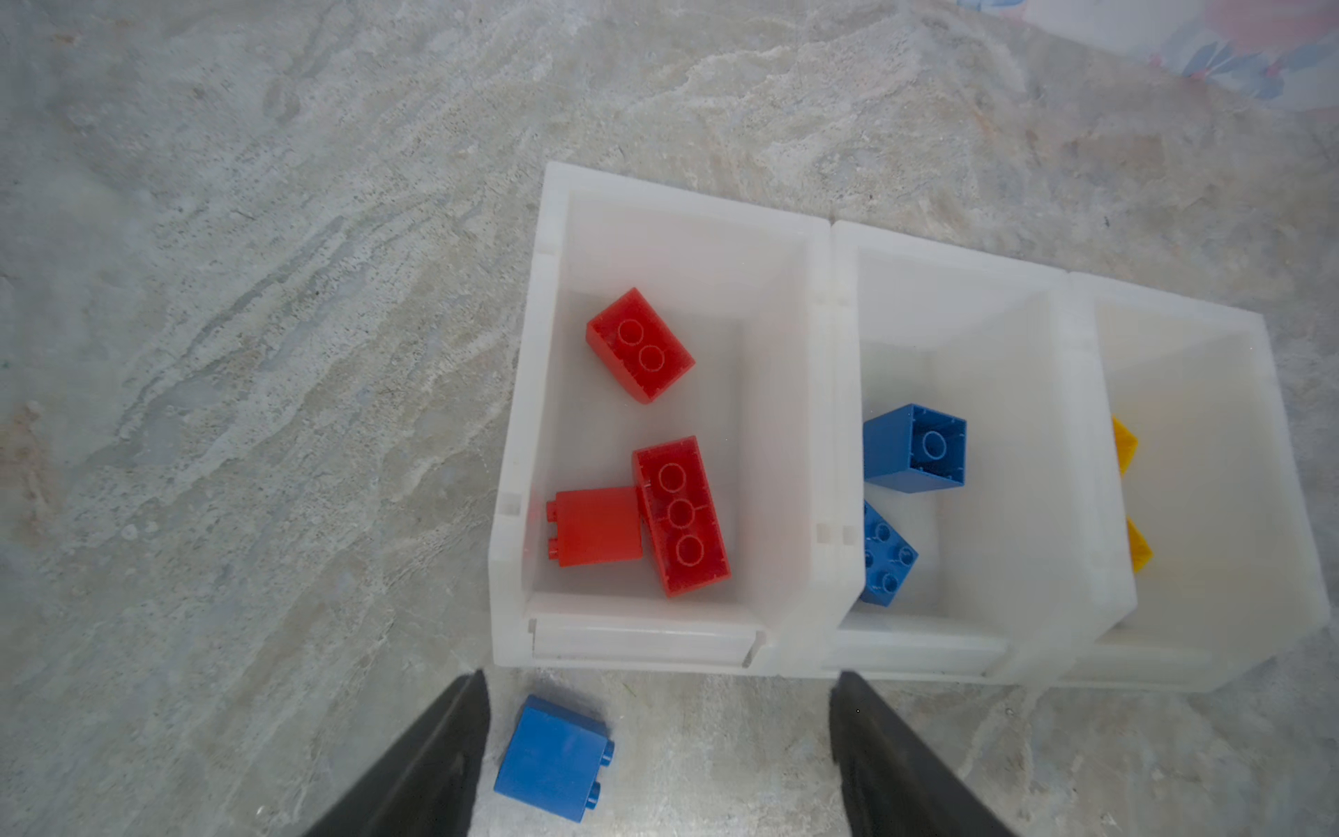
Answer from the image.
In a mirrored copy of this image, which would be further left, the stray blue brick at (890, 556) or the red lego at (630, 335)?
The stray blue brick
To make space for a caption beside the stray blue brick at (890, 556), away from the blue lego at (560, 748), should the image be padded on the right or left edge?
Right
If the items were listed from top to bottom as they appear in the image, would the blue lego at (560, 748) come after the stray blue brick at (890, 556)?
Yes
